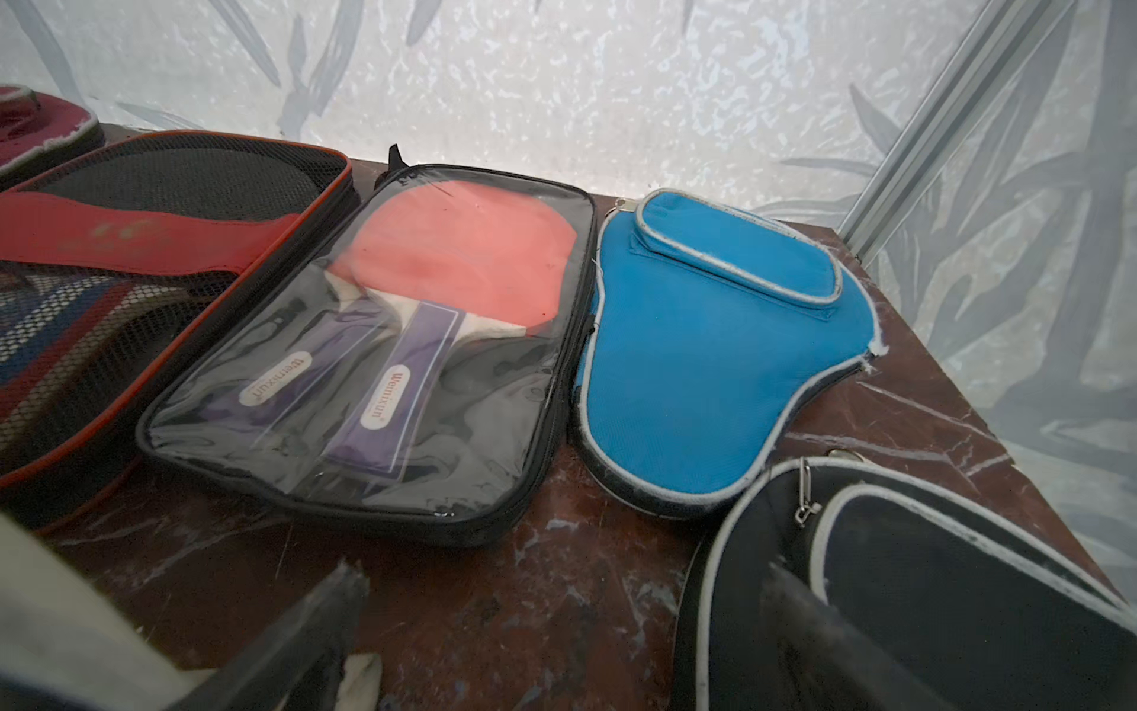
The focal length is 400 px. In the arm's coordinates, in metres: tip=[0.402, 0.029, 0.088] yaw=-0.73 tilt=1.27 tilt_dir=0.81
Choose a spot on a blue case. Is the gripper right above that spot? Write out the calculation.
Blue case: pixel (732, 317)
Spot straight below the gripper: (532, 662)
Error right in the image ~ 0.109 m
Error up in the image ~ 0.158 m
Image right, in the arm's axes = (cos(yaw), sin(yaw)) = (cos(-0.73), sin(-0.73)) = (0.745, -0.667)
Image up, in the arm's axes = (-sin(yaw), cos(yaw)) = (0.667, 0.745)
Move = error right * image right + error up * image up = 0.109 * (0.745, -0.667) + 0.158 * (0.667, 0.745) = (0.187, 0.045) m
New position = tip + move = (0.402, 0.029) + (0.187, 0.045) = (0.589, 0.074) m
Length of the move = sqrt(0.187**2 + 0.045**2) = 0.192 m
Lined up (within 0.02 m)? 0.192 >= 0.02, so no
